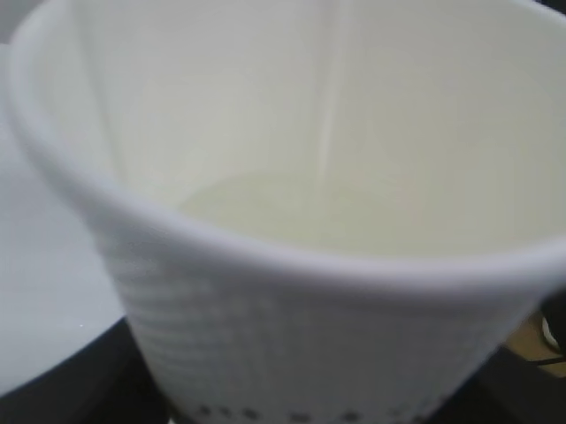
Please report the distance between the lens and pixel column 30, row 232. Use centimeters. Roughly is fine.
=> About 25 cm.
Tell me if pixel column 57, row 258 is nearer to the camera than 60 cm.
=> Yep.
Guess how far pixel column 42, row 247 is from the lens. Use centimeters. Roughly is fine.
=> About 24 cm.
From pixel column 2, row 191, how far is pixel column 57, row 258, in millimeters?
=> About 75 mm.
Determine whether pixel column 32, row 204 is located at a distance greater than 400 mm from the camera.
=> Nope.
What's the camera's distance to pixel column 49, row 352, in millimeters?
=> About 195 mm.
